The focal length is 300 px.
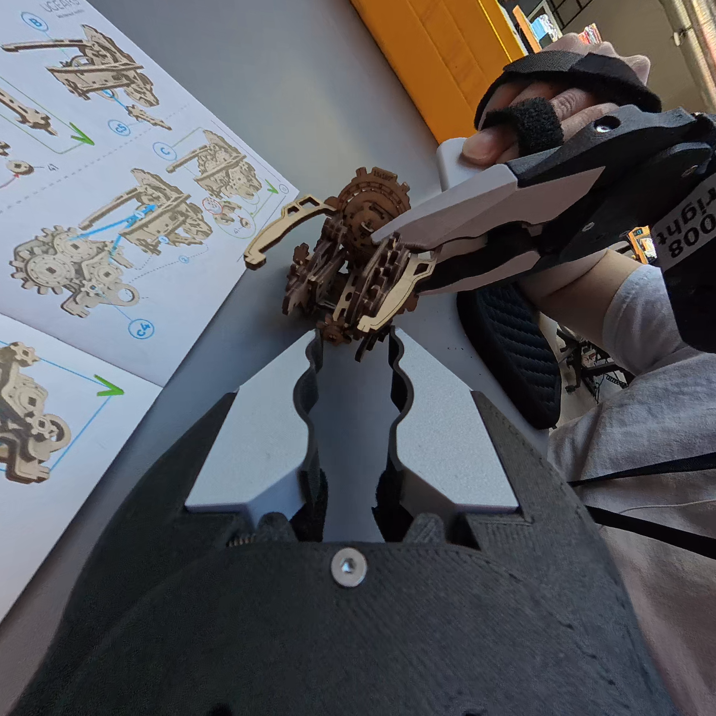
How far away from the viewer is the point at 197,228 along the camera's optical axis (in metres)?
0.148

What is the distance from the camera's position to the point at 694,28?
13.722ft

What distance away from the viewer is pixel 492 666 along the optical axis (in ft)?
0.132

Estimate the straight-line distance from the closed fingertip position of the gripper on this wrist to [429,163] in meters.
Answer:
0.313

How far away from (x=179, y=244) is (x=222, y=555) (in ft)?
0.449

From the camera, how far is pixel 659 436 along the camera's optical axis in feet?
0.933

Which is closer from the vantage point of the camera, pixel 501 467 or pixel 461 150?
pixel 501 467

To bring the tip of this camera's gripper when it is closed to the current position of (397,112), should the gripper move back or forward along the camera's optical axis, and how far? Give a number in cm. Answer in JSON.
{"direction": "forward", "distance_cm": 19.5}

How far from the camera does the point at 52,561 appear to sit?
87mm

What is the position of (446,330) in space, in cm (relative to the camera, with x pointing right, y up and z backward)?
(7.8, 2.4, -26.6)

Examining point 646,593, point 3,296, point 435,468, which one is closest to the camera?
point 435,468

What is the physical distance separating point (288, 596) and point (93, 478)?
88 millimetres

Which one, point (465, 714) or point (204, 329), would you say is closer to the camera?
point (465, 714)

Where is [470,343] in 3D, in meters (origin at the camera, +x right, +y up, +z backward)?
(0.108, 0.014, -0.287)

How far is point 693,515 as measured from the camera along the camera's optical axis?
0.240 meters

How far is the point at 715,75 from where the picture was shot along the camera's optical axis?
4.208 meters

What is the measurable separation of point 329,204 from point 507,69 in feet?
0.382

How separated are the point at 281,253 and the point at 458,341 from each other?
174 mm

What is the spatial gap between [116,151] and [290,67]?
18.4cm

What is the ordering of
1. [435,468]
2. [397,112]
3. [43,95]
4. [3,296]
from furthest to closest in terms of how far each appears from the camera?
[397,112] > [43,95] > [3,296] > [435,468]

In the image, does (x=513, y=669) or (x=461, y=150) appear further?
(x=461, y=150)

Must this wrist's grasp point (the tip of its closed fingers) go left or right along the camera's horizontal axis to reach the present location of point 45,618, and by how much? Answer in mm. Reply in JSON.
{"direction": "left", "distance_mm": 86}

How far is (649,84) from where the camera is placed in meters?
4.582

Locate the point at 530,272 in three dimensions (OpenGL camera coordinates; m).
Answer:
(0.115, 0.057, -0.200)

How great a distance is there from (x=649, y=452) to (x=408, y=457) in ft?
1.120

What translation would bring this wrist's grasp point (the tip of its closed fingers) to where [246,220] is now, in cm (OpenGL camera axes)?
(-6.2, 6.2, -1.5)

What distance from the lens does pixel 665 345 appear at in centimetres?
32.2
